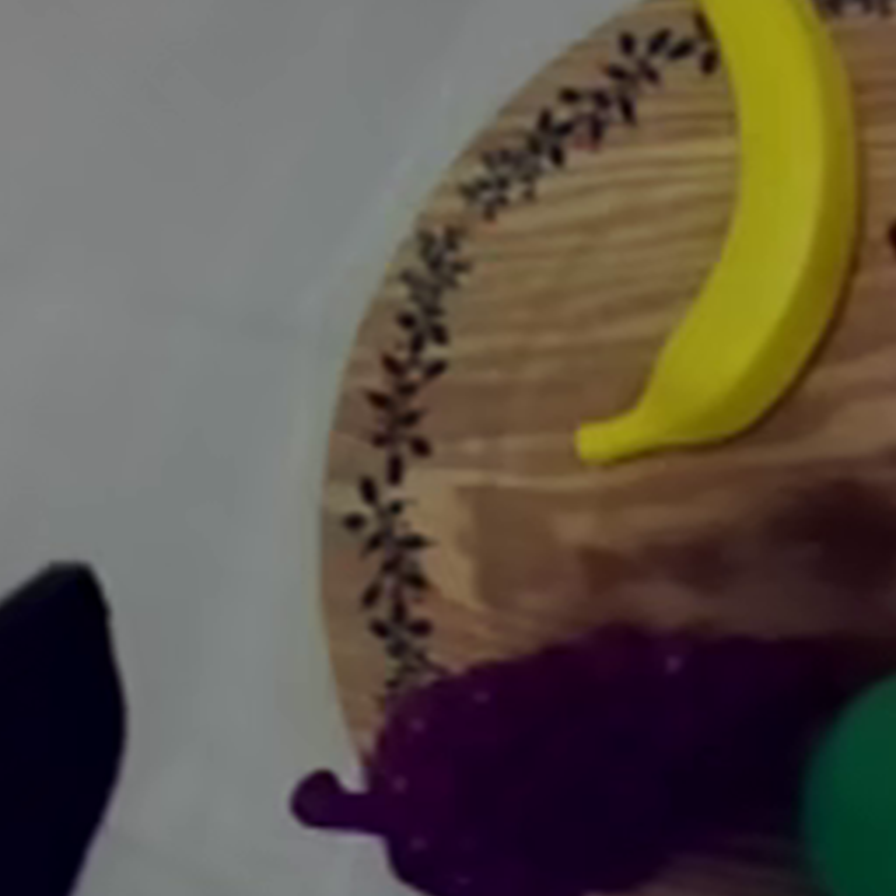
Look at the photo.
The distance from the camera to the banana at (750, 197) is 33.7 cm.
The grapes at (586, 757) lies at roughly 31.5 cm from the camera.
